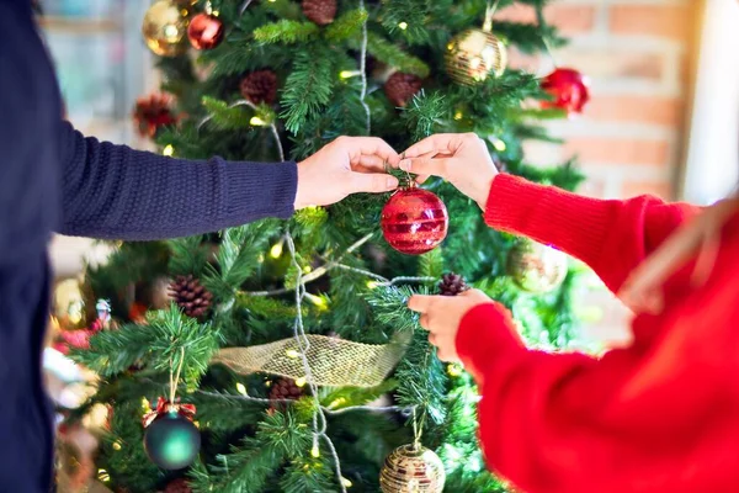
breadth of the gold christmas bauble near (476,57): 8 centimeters
the gold ribbon on tree near (319,359) physical width: 6 centimeters
Euclidean the gold christmas bauble near (476,57)–the gold ribbon on tree near (319,359): 45 centimeters
